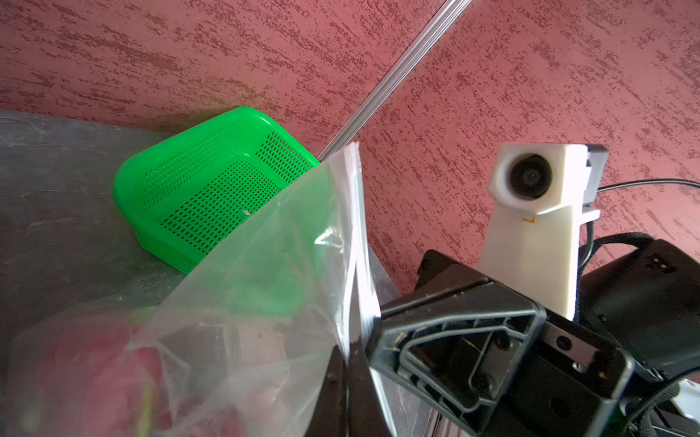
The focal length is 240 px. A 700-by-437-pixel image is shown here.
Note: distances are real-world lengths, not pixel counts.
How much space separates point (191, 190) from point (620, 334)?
51.7 centimetres

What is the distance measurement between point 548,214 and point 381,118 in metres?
0.691

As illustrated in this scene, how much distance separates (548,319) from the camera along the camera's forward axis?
4.74 inches

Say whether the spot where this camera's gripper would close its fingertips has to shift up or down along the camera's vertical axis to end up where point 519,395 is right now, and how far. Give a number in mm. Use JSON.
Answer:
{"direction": "down", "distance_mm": 30}

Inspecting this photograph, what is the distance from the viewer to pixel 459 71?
2.073 feet

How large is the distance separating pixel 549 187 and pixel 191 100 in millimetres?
529

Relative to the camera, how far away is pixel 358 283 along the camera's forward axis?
0.318 feet

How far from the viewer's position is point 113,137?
38.1cm

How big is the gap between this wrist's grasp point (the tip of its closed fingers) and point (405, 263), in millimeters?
688

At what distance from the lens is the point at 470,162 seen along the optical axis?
2.089 ft

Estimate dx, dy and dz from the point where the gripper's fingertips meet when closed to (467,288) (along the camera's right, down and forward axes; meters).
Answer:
(0.059, -0.017, 0.027)

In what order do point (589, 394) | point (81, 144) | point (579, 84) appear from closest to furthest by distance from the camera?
point (589, 394) → point (81, 144) → point (579, 84)

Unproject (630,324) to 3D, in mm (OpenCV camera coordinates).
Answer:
(165, 59, 143)

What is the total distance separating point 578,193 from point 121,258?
1.432ft

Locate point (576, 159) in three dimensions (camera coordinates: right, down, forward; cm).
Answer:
(10.4, -2.4, 11.1)

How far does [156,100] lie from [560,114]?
2.610 ft

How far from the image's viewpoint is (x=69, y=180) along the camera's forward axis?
1.021 feet

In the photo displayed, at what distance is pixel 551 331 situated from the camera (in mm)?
117

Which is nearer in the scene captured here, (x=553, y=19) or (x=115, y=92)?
(x=115, y=92)

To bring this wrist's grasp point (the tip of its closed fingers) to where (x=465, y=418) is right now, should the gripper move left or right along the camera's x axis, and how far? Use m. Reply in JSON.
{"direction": "right", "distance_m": 0.055}

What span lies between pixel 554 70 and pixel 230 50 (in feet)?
2.169

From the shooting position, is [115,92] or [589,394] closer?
[589,394]

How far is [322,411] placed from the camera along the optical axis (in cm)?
6.4

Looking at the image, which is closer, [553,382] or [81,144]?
[553,382]

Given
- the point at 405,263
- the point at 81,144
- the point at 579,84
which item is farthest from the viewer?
the point at 405,263

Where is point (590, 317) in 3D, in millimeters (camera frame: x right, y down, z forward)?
(153, 60, 154)

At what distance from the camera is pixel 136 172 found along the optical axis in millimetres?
279
